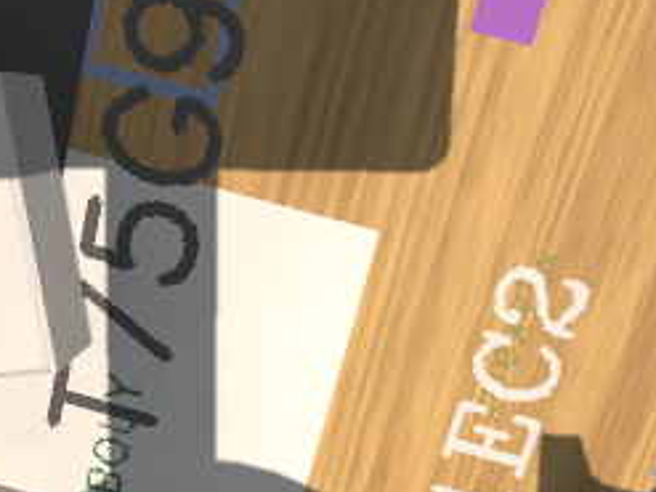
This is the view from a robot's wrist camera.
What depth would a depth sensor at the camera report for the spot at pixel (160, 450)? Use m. 0.134 meters
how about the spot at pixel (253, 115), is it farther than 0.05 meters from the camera yes
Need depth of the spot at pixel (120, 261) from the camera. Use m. 0.129 meters
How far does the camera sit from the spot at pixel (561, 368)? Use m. 0.129 meters
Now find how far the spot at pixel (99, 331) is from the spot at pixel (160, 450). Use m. 0.023 meters
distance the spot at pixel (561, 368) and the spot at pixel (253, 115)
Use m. 0.062 meters
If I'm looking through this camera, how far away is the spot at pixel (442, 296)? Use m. 0.128 meters
